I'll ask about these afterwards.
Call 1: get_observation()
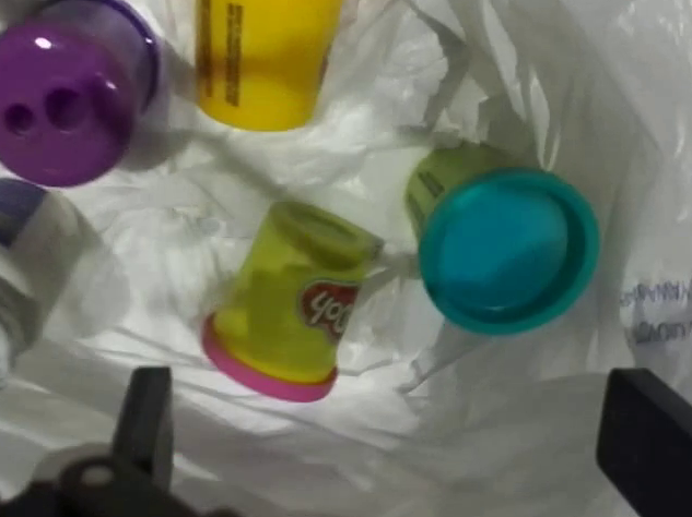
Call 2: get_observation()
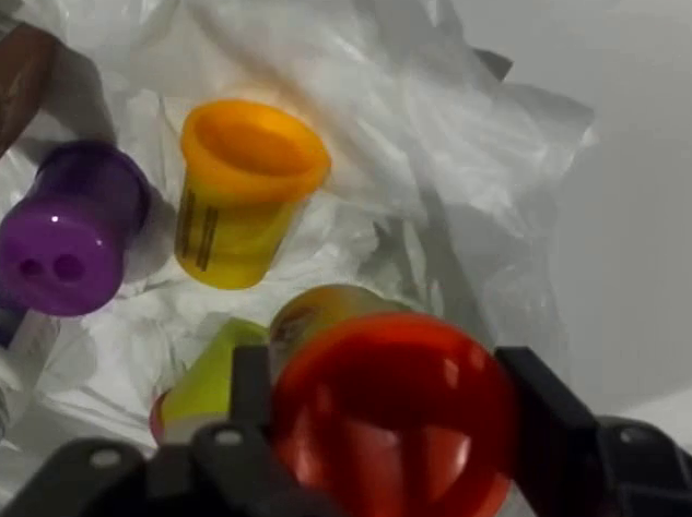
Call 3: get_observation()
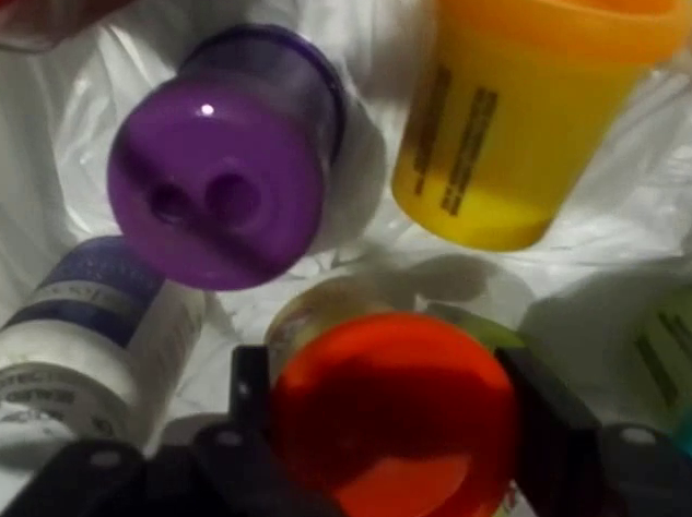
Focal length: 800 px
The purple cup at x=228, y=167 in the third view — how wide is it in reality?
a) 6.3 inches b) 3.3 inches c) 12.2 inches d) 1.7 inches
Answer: d
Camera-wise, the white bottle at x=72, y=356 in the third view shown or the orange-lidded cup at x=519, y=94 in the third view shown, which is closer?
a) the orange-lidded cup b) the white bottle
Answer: a
